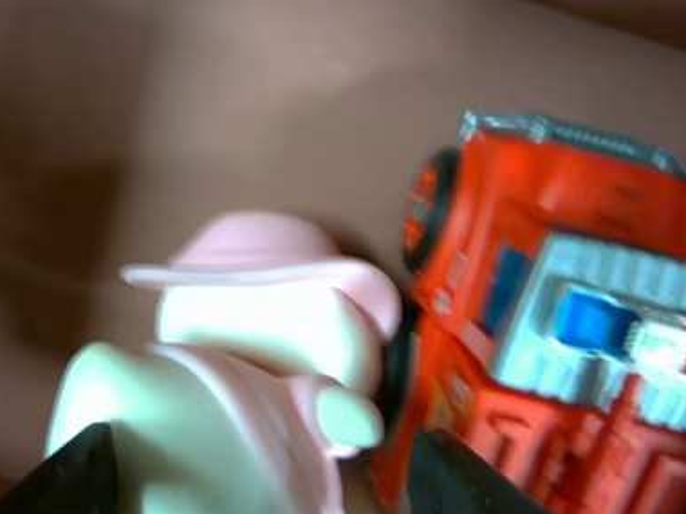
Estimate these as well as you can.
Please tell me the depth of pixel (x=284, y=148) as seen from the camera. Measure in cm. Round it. 16 cm
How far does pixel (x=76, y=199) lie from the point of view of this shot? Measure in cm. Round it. 16 cm
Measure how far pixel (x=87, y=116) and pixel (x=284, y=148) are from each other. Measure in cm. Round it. 6 cm
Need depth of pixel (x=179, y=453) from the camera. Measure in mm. 95 mm
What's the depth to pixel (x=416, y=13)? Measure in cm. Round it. 16 cm
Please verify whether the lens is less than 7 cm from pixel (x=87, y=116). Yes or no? no
